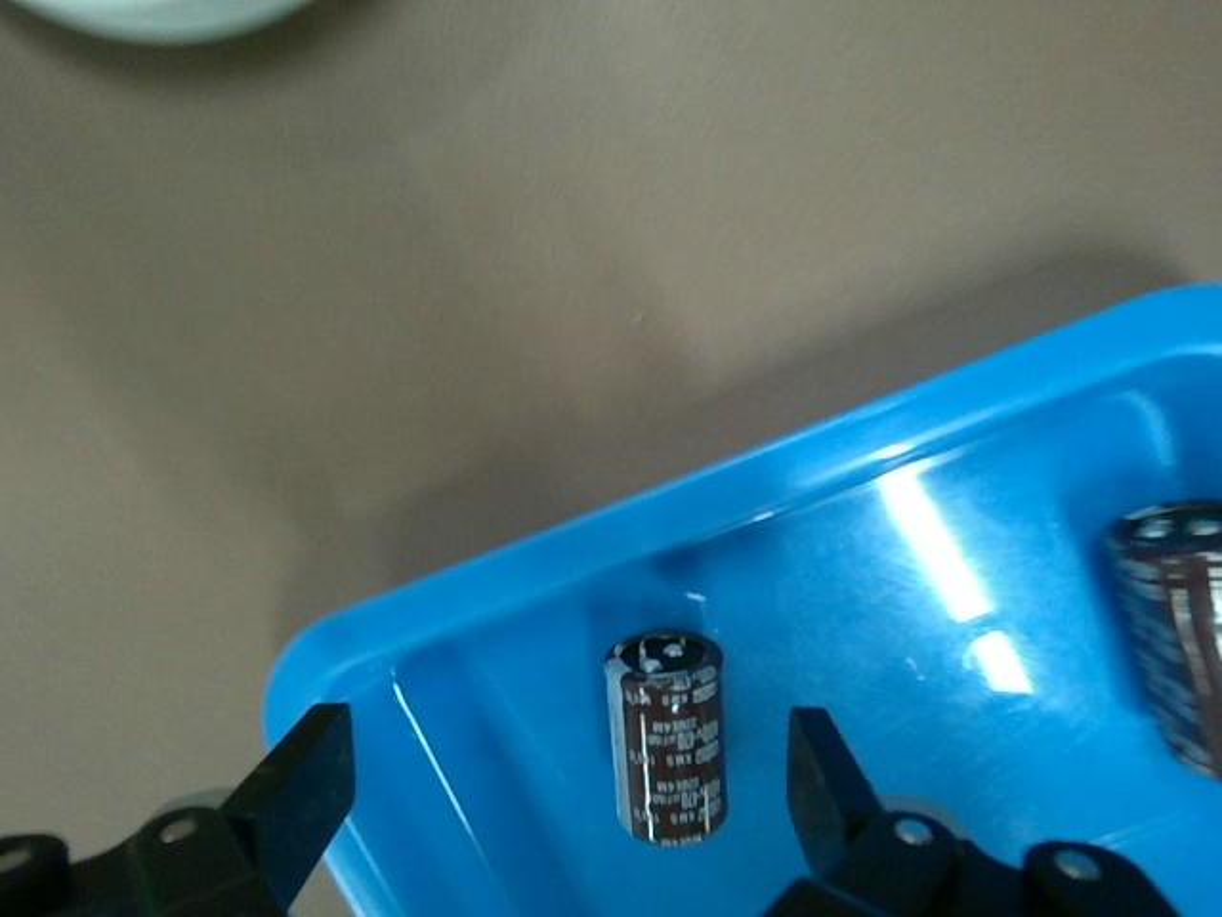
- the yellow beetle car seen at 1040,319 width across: Not in this picture.
- electrolytic capacitor (x, y): 667,738
